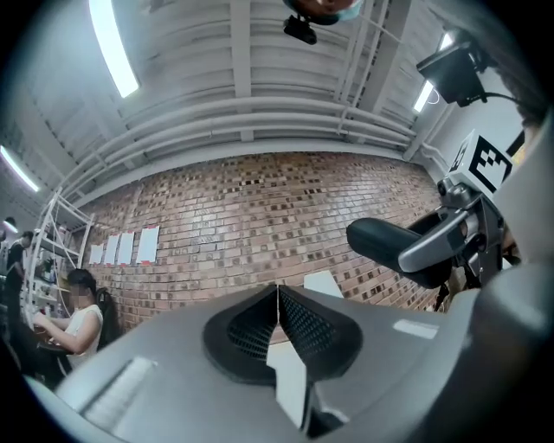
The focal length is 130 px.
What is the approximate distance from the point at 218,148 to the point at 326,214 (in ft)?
4.553

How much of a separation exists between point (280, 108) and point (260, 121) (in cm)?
38.5

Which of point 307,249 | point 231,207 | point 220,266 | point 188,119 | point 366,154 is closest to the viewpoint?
point 220,266

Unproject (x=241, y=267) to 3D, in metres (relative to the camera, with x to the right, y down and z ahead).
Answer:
(-0.218, 0.300, 0.775)

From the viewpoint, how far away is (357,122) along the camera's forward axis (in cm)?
119.1

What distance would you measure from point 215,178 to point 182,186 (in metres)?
0.345

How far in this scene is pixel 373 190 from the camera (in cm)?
115.9

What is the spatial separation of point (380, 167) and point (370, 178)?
1.357 ft

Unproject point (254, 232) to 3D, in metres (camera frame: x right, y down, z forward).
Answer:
(-0.145, 0.086, 0.891)

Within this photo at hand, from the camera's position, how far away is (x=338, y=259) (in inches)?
32.52

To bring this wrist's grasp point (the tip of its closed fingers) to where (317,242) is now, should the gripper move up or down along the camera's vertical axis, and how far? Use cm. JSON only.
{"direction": "down", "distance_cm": 10.5}

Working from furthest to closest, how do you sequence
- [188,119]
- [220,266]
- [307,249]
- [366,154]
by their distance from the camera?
1. [366,154]
2. [188,119]
3. [307,249]
4. [220,266]

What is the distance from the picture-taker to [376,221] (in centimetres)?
13.9

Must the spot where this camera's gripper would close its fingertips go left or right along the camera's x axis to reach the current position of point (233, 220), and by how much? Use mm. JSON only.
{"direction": "left", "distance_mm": 319}

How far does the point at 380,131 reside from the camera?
1292 millimetres

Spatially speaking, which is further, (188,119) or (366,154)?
(366,154)

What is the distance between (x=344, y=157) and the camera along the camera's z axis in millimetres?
1400

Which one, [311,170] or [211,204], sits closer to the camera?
[211,204]

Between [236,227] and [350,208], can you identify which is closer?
[236,227]

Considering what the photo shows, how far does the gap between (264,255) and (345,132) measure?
1.683 meters

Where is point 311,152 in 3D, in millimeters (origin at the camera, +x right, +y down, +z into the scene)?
(407, -777, 1380)

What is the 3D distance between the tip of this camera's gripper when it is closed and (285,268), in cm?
72.4

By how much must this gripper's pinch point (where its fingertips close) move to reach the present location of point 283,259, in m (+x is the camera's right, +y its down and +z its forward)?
(0.041, 0.199, 0.705)

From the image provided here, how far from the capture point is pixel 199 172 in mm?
1154

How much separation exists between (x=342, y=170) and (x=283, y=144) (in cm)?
73.1

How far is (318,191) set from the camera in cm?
109.6

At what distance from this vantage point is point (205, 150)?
1335 millimetres
